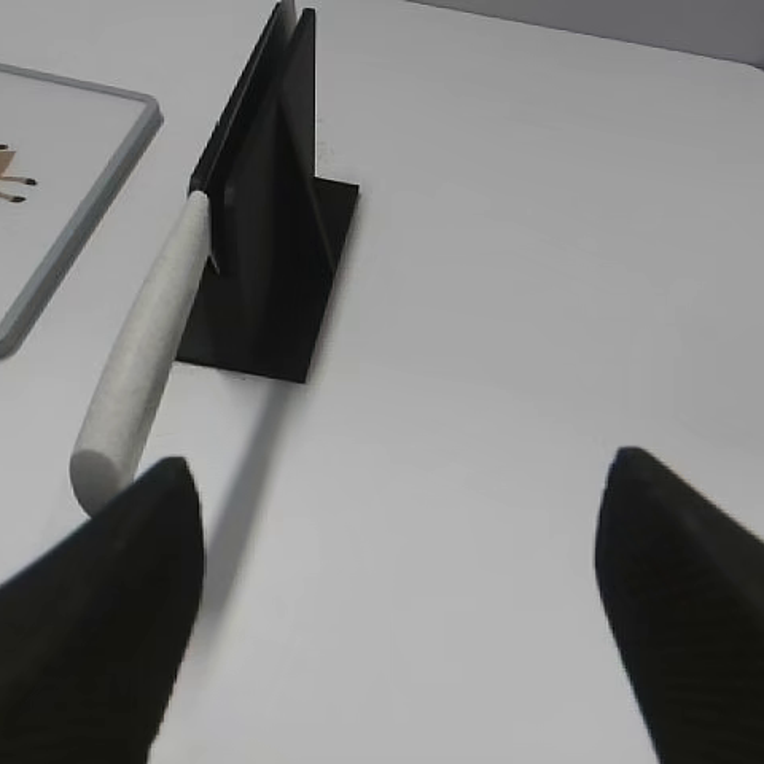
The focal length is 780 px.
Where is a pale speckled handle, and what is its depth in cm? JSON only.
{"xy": [140, 357], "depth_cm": 27.4}
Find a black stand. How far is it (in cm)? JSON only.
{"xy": [271, 217], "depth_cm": 40.0}
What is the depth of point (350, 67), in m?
0.589
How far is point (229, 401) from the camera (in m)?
0.405
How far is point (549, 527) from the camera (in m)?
0.384
